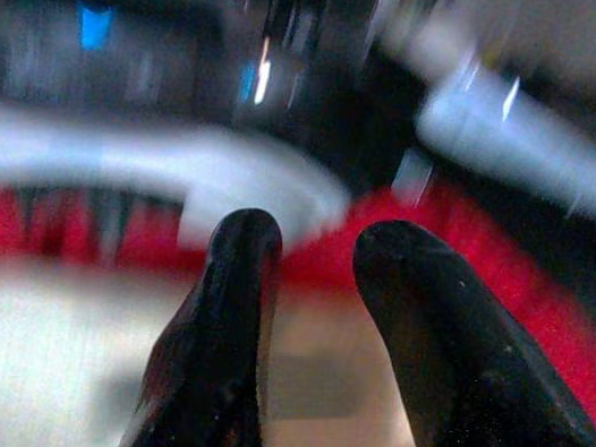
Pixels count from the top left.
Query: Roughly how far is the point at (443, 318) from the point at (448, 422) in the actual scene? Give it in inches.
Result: About 0.6 in.
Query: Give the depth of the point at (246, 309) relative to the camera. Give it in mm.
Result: About 67 mm.
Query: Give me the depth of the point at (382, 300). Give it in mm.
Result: About 91 mm.
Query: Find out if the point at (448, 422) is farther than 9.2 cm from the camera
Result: Nope.
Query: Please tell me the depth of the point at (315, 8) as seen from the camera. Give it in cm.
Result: About 42.3 cm.
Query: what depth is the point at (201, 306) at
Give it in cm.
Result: About 6.7 cm.
